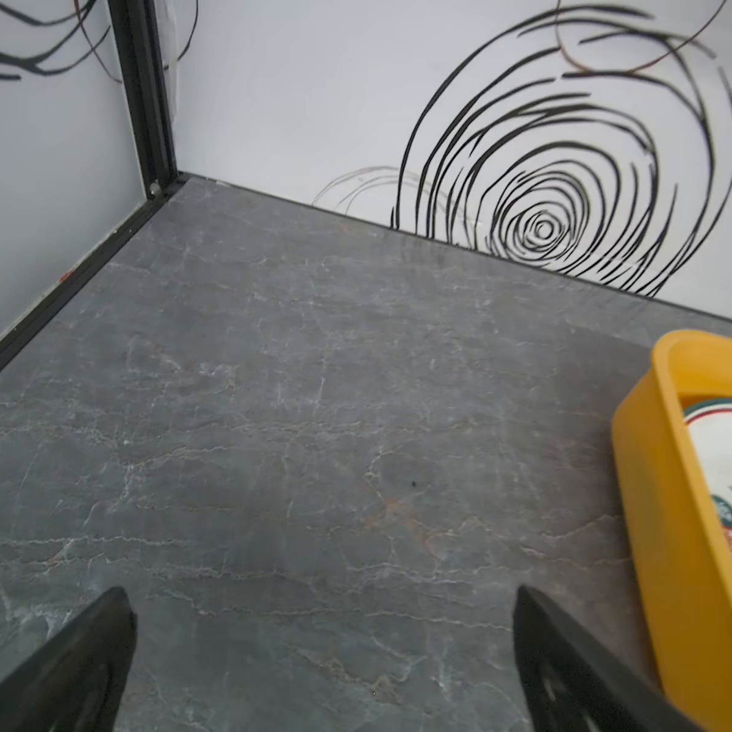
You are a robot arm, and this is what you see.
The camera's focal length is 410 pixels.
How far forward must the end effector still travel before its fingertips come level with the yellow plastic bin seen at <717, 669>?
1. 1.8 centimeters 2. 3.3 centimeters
2. 3.3 centimeters
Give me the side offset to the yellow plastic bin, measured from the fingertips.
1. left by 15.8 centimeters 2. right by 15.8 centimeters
2. right by 15.8 centimeters
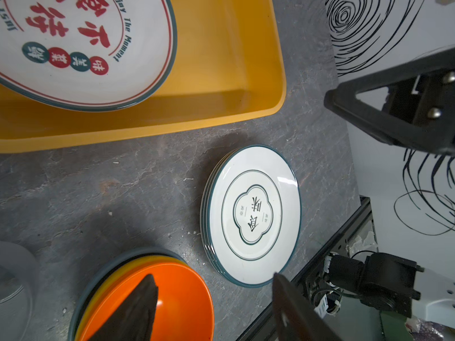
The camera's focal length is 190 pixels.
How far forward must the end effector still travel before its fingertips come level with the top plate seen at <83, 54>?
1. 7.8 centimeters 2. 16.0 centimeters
2. 16.0 centimeters
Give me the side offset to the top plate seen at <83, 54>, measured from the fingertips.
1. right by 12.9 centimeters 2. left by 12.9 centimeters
2. left by 12.9 centimeters
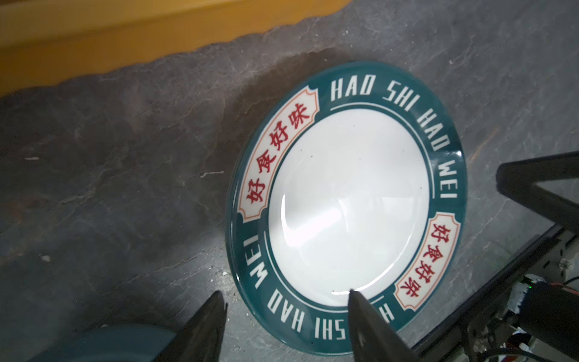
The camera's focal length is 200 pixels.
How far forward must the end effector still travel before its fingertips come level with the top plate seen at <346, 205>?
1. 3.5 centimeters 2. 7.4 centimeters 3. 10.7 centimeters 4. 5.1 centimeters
2. 7.4 centimeters
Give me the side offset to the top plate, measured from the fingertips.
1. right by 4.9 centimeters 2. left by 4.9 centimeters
1. right by 4.9 centimeters
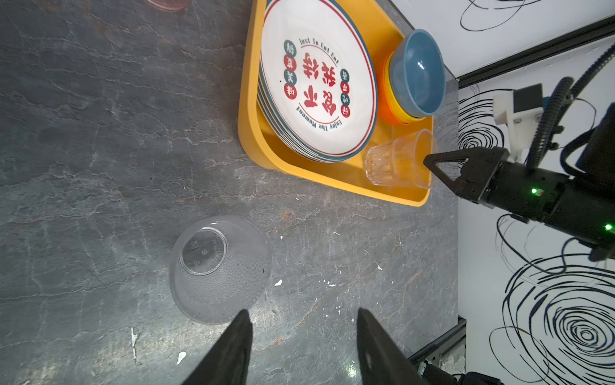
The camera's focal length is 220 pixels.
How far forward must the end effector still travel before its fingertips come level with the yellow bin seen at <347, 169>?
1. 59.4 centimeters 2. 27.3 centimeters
2. 27.3 centimeters
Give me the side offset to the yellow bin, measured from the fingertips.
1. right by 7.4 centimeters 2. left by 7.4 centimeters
1. right by 7.4 centimeters
